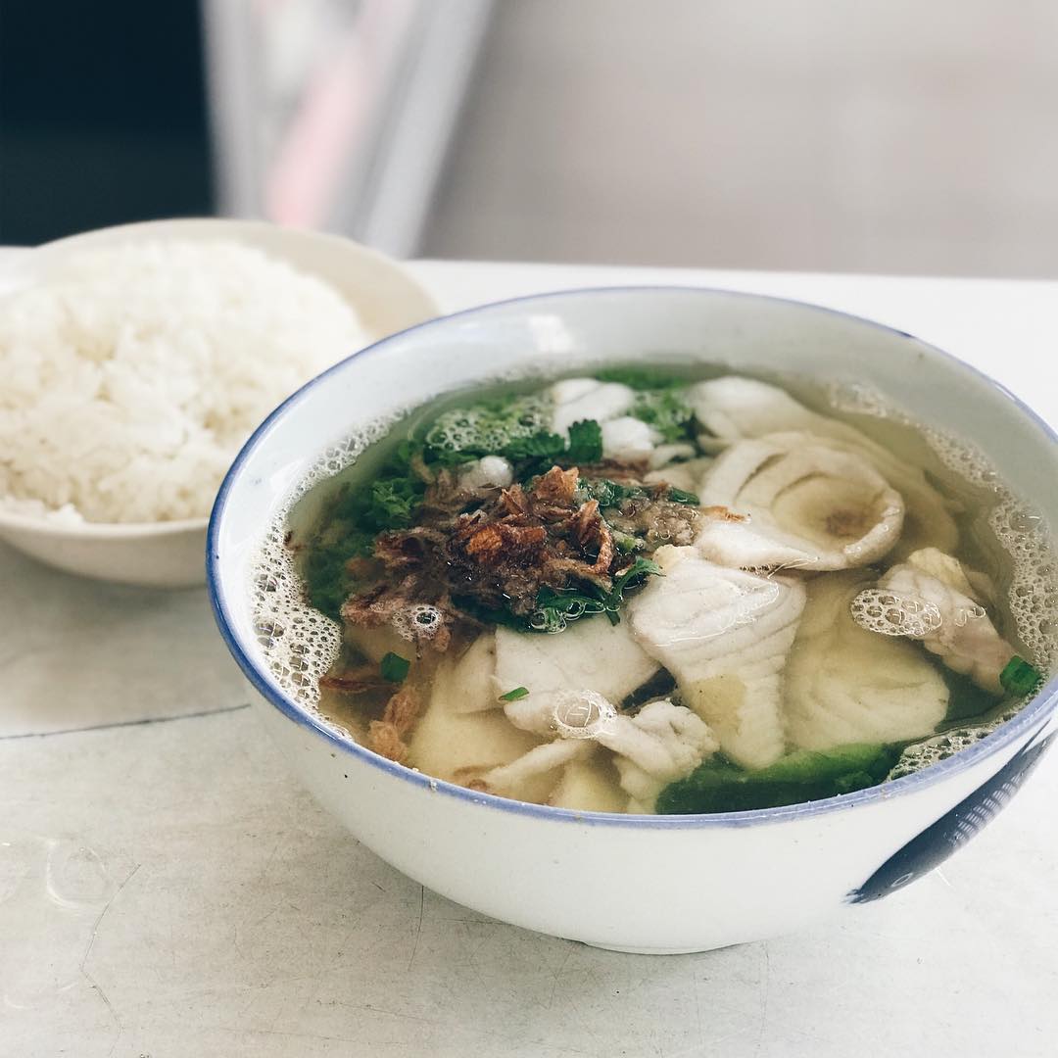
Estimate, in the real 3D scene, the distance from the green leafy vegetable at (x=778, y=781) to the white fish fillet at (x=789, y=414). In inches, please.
4.6
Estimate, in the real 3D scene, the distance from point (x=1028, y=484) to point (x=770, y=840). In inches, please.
4.7
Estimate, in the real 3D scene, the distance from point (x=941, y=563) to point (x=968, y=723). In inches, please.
1.9
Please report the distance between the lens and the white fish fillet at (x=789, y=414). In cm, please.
44.5
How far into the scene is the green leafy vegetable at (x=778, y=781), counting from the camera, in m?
0.358
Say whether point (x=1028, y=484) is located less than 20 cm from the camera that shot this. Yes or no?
no
